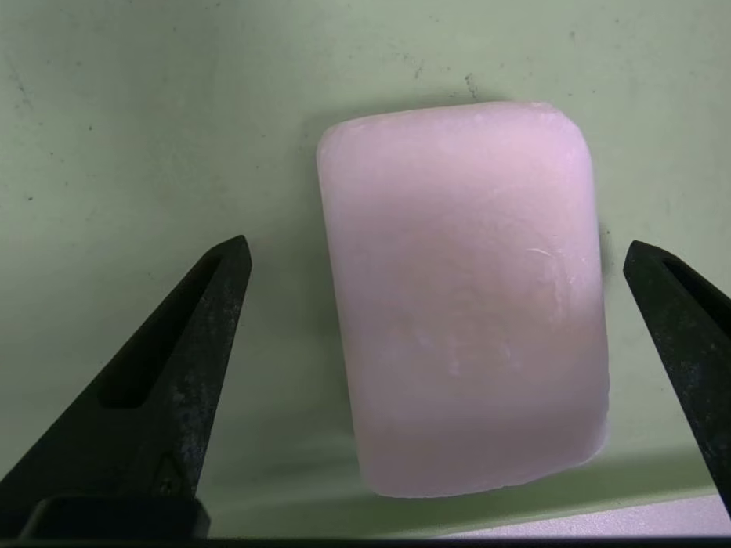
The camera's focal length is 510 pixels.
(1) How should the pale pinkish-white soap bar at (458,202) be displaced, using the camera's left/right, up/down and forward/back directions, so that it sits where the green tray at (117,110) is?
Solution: Left 8.2 centimeters, up 2.5 centimeters, forward 1.8 centimeters.
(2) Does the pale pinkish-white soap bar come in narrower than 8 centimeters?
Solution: Yes.
